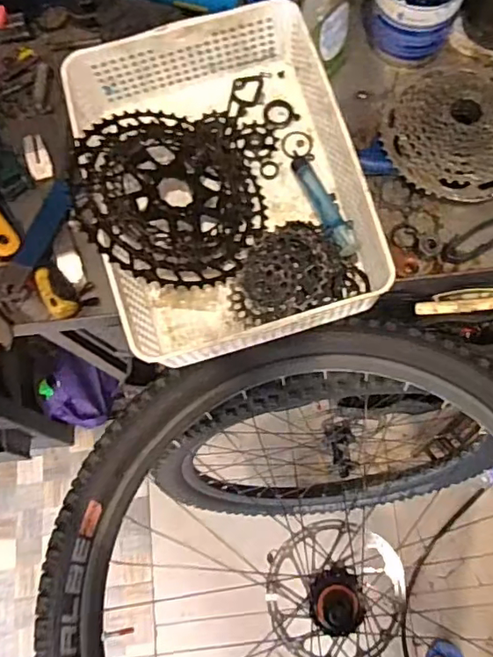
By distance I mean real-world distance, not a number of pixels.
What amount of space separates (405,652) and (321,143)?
1.12 meters

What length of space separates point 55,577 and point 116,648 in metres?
0.75

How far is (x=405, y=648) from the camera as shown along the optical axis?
1.17m

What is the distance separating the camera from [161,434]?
707 millimetres

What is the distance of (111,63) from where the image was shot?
583 mm

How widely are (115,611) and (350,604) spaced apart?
88.1cm

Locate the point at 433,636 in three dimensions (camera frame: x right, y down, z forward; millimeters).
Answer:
(435, 709, 1204)

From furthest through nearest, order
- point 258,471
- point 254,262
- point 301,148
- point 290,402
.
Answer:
point 258,471 > point 290,402 > point 301,148 > point 254,262

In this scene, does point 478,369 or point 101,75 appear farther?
point 478,369

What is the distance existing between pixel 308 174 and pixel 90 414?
0.83 meters

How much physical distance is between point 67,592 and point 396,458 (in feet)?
2.86

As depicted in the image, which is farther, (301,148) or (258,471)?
(258,471)

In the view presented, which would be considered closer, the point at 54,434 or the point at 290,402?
the point at 290,402

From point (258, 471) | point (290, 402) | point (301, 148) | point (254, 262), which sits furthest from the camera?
point (258, 471)

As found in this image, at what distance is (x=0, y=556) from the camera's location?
1.38m

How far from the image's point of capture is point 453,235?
58.1 centimetres

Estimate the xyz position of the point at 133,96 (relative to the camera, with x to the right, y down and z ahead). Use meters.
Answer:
(-0.121, -0.257, 0.629)

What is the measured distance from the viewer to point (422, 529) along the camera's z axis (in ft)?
4.21

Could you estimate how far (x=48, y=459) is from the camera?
4.670ft

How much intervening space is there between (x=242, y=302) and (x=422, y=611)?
1057 millimetres

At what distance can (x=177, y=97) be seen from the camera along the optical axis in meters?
0.63

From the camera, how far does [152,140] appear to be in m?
0.57

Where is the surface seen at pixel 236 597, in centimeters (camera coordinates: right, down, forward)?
(-1.4, 64.1, 129.6)
